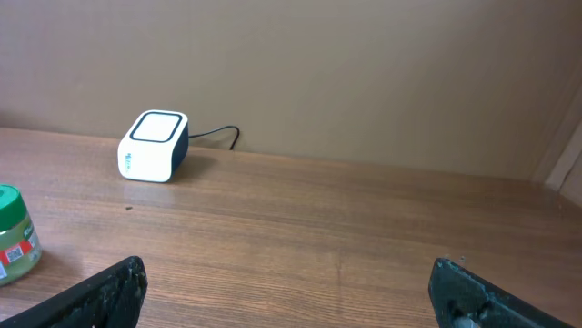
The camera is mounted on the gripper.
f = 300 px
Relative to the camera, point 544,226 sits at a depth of 482 millimeters.
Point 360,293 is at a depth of 320 millimeters.
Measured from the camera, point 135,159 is 472 millimeters away.
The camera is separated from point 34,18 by 552 millimeters.
